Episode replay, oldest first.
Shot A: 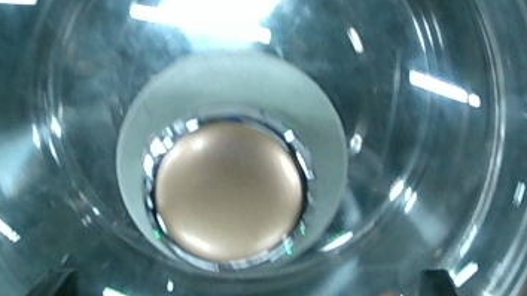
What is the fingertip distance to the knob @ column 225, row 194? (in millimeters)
33
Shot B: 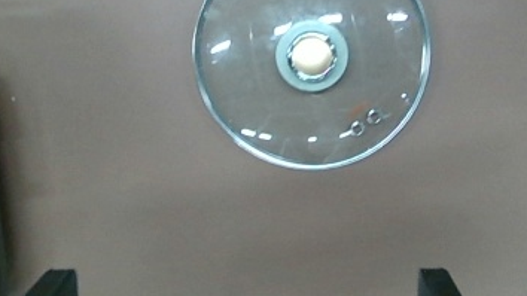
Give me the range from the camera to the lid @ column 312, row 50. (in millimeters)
533
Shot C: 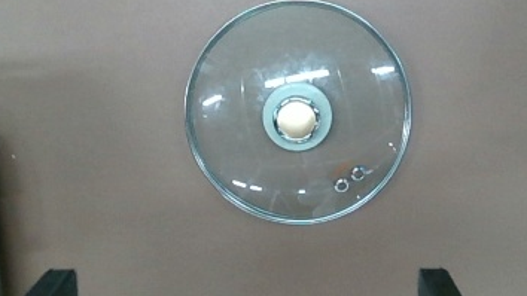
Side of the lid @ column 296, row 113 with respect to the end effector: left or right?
right
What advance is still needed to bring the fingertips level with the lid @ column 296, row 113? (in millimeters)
391
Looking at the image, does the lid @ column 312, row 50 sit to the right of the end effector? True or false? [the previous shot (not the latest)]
True
